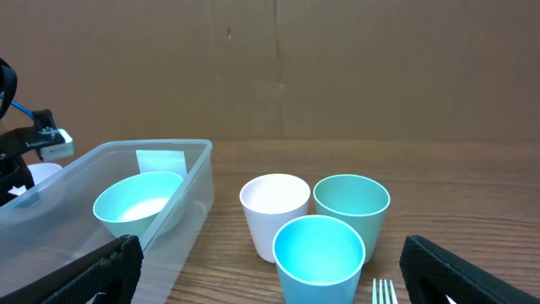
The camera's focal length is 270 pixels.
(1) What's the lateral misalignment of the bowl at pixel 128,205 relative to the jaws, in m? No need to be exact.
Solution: 0.21 metres left, roughly.
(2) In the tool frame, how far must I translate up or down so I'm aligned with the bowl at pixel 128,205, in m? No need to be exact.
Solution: It's 0.17 metres down.
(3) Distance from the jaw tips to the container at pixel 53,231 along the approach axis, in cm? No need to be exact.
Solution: Roughly 19 centimetres.
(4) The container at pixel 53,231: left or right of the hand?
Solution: The answer is left.
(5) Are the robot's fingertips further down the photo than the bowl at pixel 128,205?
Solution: Yes.
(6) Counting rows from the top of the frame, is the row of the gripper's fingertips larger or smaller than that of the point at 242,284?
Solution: The row number is smaller for the gripper's fingertips.
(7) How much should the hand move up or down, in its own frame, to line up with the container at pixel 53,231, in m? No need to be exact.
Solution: It's 0.16 metres down.
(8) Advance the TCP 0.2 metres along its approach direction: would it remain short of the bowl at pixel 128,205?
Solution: yes
